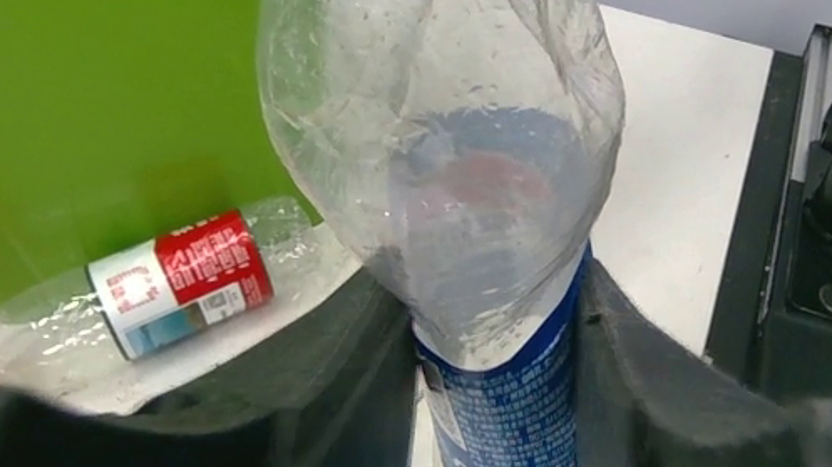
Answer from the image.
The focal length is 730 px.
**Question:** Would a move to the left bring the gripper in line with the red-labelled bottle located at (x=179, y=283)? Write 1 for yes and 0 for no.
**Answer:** 1

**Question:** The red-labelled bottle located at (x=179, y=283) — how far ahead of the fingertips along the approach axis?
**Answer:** ~13.8 cm

